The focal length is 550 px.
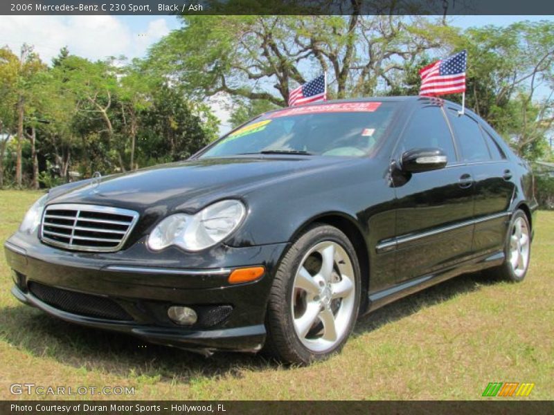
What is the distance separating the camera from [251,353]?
2.92 meters

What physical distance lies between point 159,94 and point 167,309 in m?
26.1

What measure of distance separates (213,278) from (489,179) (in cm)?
289

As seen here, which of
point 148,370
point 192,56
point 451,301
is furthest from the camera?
point 192,56

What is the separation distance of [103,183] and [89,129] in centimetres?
3057

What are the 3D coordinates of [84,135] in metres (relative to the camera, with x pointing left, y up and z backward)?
(11.22, 4.21, -32.22)

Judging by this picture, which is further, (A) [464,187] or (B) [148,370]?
(A) [464,187]

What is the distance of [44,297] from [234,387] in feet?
3.90

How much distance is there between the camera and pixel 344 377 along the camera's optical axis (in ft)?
8.91

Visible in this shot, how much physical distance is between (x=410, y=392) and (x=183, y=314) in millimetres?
1125

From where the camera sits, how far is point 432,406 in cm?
246

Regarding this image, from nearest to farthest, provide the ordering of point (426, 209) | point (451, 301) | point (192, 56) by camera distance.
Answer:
point (426, 209)
point (451, 301)
point (192, 56)

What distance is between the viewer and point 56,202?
120 inches

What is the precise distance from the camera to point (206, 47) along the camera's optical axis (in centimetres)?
2166

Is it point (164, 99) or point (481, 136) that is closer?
point (481, 136)

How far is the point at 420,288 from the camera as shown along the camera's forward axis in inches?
146

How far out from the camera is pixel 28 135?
34.3m

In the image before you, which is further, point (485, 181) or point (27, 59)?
point (27, 59)

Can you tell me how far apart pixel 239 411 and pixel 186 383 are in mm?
380

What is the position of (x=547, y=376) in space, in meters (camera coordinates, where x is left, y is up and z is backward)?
(-1.38, -0.86, -2.83)

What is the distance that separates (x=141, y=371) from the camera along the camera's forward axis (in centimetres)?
270

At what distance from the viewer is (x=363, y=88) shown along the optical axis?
22.2m

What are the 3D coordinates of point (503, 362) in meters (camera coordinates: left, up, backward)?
(-1.24, -0.85, -3.03)
